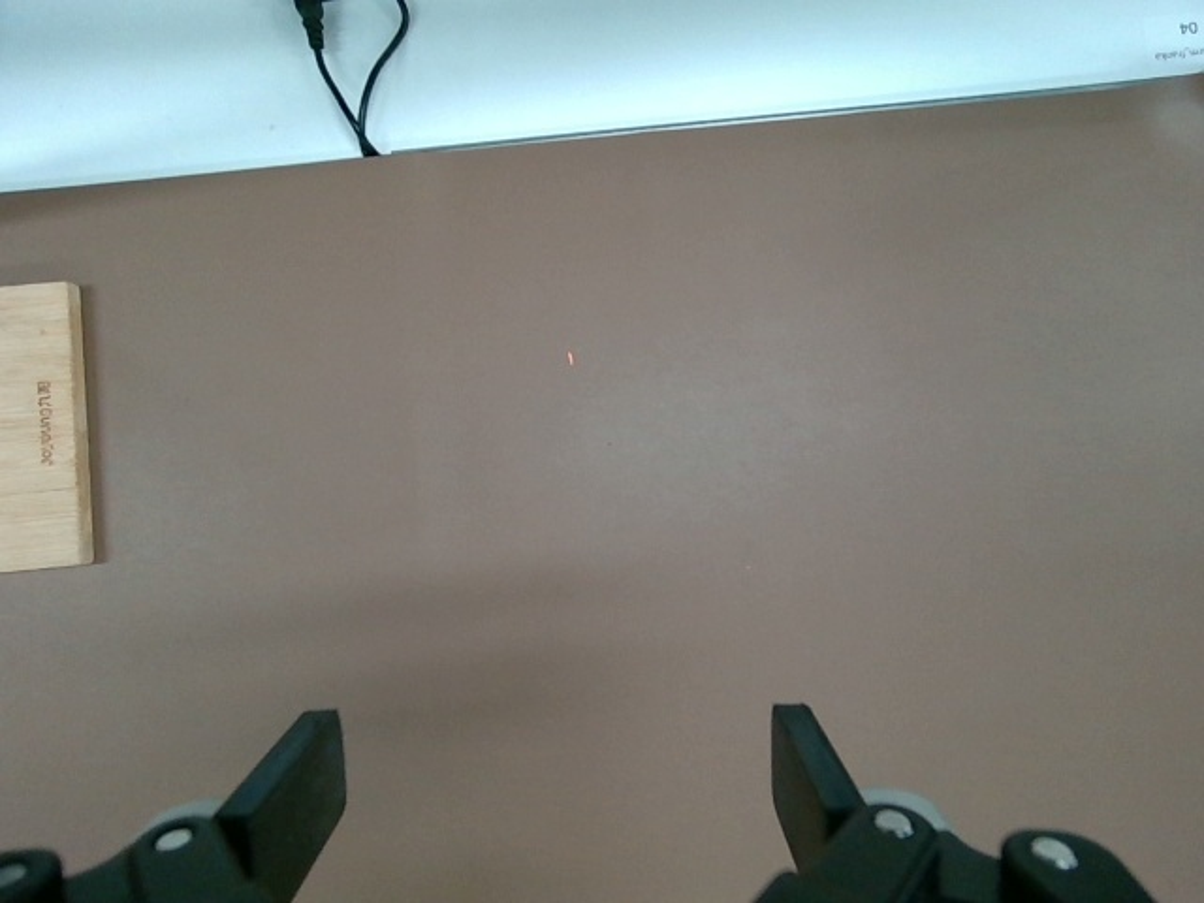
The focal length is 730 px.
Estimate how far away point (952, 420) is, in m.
0.62
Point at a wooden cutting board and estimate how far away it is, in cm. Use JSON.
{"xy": [44, 412], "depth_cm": 59.6}
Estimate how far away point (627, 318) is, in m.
0.62
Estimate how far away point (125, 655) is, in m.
0.60
